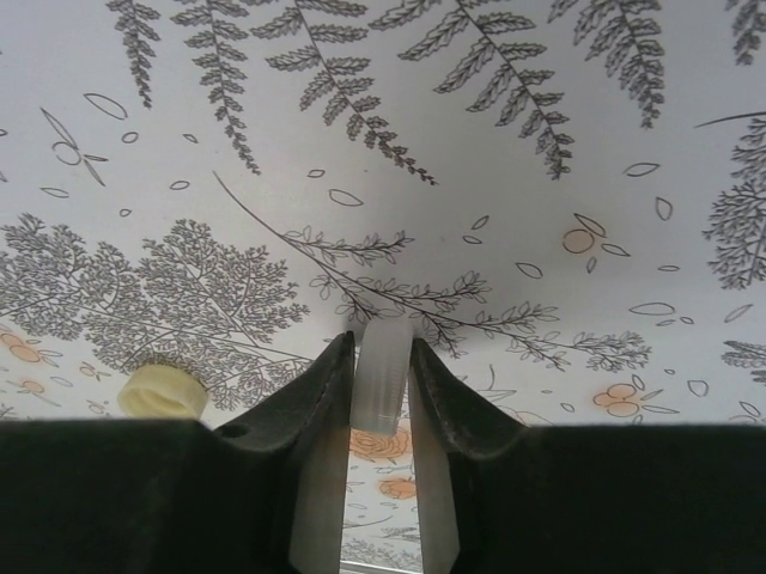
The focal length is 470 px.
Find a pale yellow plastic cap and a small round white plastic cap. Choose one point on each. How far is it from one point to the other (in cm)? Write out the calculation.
Pale yellow plastic cap: at (162, 390), depth ≈ 17.1 cm
Small round white plastic cap: at (383, 380), depth ≈ 13.7 cm
Gap across the image ≈ 8.2 cm
Depth gap = 17.1 − 13.7 = 3.4 cm
Distance = √(gap across the image² + depth gap²) = √(8.2² + 3.4²) = 8.9 cm
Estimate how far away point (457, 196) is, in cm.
11.3
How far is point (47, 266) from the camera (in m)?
0.149
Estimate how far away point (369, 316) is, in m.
0.143
